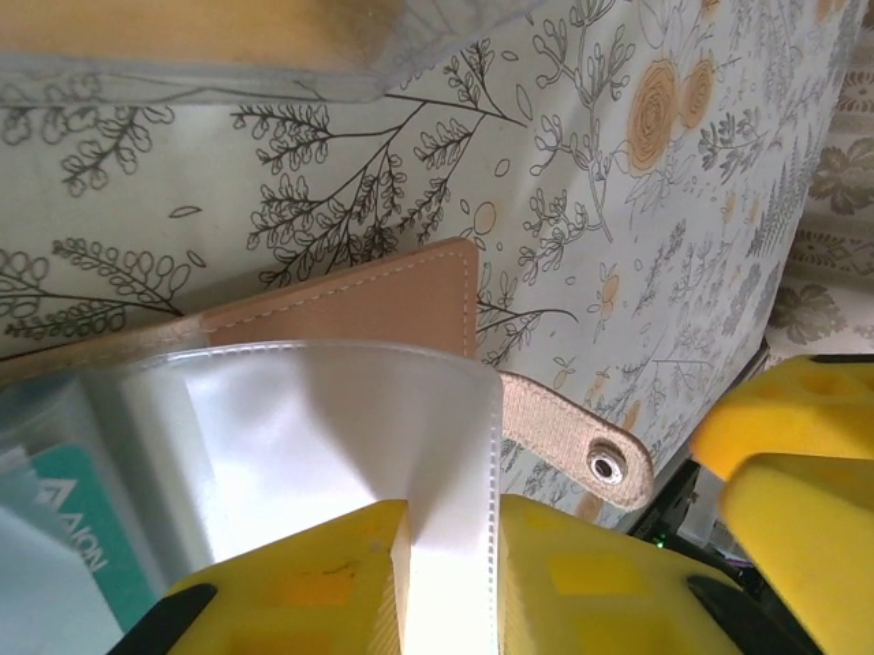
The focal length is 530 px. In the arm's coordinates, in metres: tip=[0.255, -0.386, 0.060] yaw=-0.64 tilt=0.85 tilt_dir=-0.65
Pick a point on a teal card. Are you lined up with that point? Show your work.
Teal card: at (63, 526)
Going straight down, the gripper lands at: (451, 522)
Gap right in the picture ≈ -0.048 m
Gap up in the picture ≈ 0.018 m
Picture right, in the arm's axes = (cos(yaw), sin(yaw)) = (cos(-0.64), sin(-0.64)) = (0.802, -0.597)
Picture up, in the arm's axes = (-sin(yaw), cos(yaw)) = (0.597, 0.802)
Move = gap right × picture right + gap up × picture up = -0.048 × (0.802, -0.597) + 0.018 × (0.597, 0.802) = (-0.028, 0.043) m
Goal = tip + move = (0.255, -0.386) + (-0.028, 0.043) = (0.227, -0.343) m
Distance to move = √((-0.028)² + 0.043²) = 0.051 m
Lined up (within 0.02 m)? 0.051 ≥ 0.02, so no
